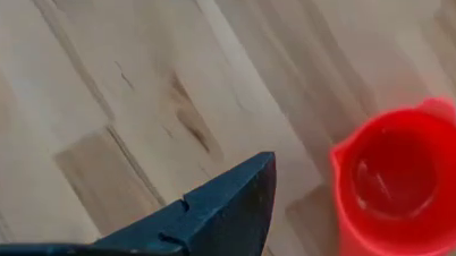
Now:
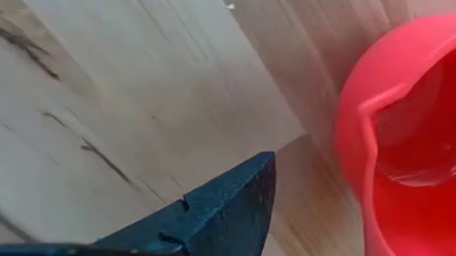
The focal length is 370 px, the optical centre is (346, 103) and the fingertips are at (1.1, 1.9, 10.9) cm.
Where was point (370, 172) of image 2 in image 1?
[337, 189]
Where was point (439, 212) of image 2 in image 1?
[404, 234]
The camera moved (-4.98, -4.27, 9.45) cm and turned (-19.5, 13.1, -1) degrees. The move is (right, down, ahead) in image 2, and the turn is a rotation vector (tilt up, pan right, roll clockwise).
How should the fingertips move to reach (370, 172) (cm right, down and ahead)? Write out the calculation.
Same point in image 1: (337, 189)
Lens distortion: small
Without the rotation = (337, 189) rotated by (19.5, -13.1, 1) degrees = (250, 61)
Parallax in x = 250 - 370 = -120 px
Pixels from centre = 250 - 346 = -96 px
Depth = (focal length * move right - pixels from centre * move ahead) / parallax = (370 * (-4.98) - (-96) * 9.45) / (-120) = (-1842.6 - (-907.2)) / (-120) = -935.4 / (-120) = 7.8 cm
Right of the camera = (x - centre x) * depth / focal length = (370 - 346) * 7.8 / 370 = 0.5 cm
Down from the camera = (y - centre y) * depth / focal length = (172 - 103) * 7.8 / 370 = 1.5 cm
Offset = (right, down, depth) - fingertips = (0.5, 1.5, 7.8) - (1.1, 1.9, 10.9) = (-0.6, -0.4, -3.1) cm
Is that point where the fingertips would close? maybe
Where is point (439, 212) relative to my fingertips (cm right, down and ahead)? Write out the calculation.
Same point in image 1: (404, 234)
Lens distortion: small
Without the rotation = (404, 234) rotated by (19.5, -13.1, 1) degrees = (316, 102)
Parallax in x = 316 - 439 = -123 px
Pixels from centre = 316 - 346 = -30 px
Depth = (focal length * move right - pixels from centre * move ahead) / parallax = (370 * (-4.98) - (-30) * 9.45) / (-123) = (-1842.6 - (-283.5)) / (-123) = -1559.1 / (-123) = 12.7 cm
Right of the camera = (x - centre x) * depth / focal length = (439 - 346) * 12.7 / 370 = 3.2 cm
Down from the camera = (y - centre y) * depth / focal length = (212 - 103) * 12.7 / 370 = 3.7 cm
Offset = (right, down, depth) - fingertips = (3.2, 3.7, 12.7) - (1.1, 1.9, 10.9) = (2.1, 1.8, 1.8) cm
Is that point where the fingertips would close? no
